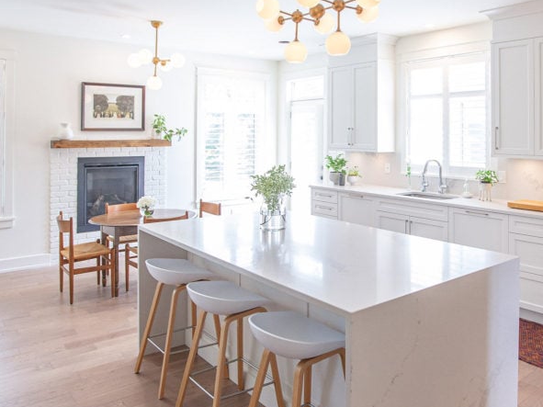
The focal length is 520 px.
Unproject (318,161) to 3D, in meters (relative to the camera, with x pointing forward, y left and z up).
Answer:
(7.26, -0.66, 0.58)

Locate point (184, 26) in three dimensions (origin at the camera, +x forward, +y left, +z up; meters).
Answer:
(5.66, 0.88, 1.82)

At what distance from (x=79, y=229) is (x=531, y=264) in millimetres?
5041

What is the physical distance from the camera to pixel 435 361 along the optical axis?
6.80ft

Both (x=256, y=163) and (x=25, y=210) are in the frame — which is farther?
(x=256, y=163)

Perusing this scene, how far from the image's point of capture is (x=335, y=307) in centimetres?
182

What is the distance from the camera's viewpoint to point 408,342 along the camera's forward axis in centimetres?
196

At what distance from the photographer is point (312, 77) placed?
291 inches

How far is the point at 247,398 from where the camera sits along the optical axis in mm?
3043

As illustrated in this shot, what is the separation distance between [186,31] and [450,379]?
489cm

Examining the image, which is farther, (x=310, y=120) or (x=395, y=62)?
(x=310, y=120)

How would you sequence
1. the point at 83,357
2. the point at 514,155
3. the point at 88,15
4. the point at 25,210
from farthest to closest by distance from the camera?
the point at 25,210, the point at 88,15, the point at 514,155, the point at 83,357

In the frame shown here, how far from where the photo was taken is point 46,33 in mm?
6222

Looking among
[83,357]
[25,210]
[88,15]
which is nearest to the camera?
[83,357]

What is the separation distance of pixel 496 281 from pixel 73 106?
18.0ft

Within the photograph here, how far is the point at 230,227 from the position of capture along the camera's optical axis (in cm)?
349

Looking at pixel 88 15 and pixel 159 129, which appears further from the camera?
pixel 159 129

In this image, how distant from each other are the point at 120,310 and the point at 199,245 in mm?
2158

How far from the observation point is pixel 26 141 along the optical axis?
245 inches

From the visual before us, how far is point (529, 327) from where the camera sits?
403 centimetres

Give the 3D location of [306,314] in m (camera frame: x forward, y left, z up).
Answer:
(2.58, -0.18, -0.56)

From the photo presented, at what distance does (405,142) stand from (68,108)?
154 inches

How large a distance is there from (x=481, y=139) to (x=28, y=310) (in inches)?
178
